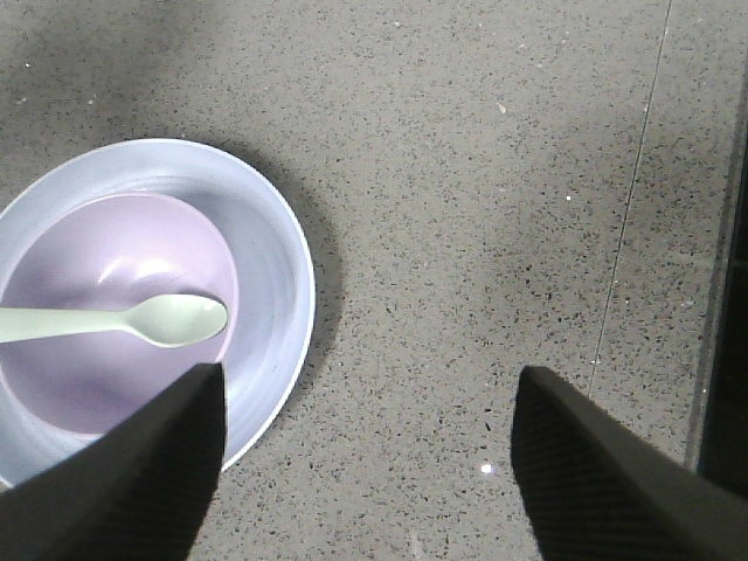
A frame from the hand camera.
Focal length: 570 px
Question: Tell me how much farther the gripper must advance to line up with the bowl at (x=195, y=174). Measure in cm. Round it. Format: JSON
Answer: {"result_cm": 28}

Question: The bowl at (x=195, y=174): left or right of the hand? Format: JSON
Answer: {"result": "left"}

